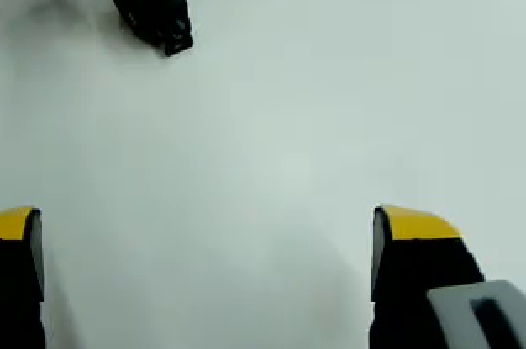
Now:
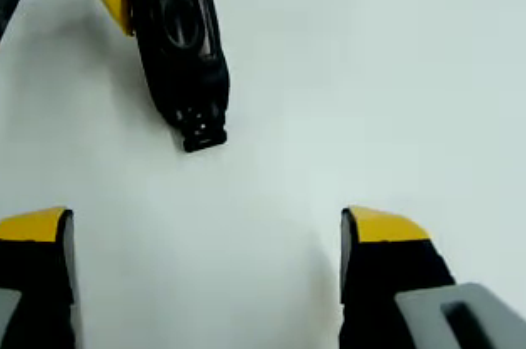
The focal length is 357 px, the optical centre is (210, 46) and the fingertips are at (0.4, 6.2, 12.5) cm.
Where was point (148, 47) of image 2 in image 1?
out of view
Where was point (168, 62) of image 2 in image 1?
out of view
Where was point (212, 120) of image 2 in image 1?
[181, 31]
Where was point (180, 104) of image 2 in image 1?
[151, 29]
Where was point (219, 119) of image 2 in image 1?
[185, 30]
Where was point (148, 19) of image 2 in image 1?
out of view
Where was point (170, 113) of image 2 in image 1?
[149, 35]
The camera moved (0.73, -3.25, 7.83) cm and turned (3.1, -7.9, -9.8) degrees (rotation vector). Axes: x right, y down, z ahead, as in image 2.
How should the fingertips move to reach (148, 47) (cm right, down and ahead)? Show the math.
Match in image 1: out of view, so can't triangulate
Depth ~ 19.2 cm
Right of the camera = (x - centre x) * depth / focal length = (148 - 210) * 19.2 / 357 = -3.3 cm
Down from the camera = (y - centre y) * depth / focal length = (47 - 46) * 19.2 / 357 = 0.1 cm
Offset = (right, down, depth) - fingertips = (-3.3, 0.1, 19.2) - (0.4, 6.2, 12.5) = (-3.7, -6.1, 6.7) cm
Between the fingers? no
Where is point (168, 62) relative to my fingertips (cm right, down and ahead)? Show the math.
Match in image 1: out of view, so can't triangulate
Depth ~ 18.3 cm
Right of the camera = (x - centre x) * depth / focal length = (168 - 210) * 18.3 / 357 = -2.2 cm
Down from the camera = (y - centre y) * depth / focal length = (62 - 46) * 18.3 / 357 = 0.8 cm
Offset = (right, down, depth) - fingertips = (-2.2, 0.8, 18.3) - (0.4, 6.2, 12.5) = (-2.6, -5.4, 5.8) cm
Between the fingers? no
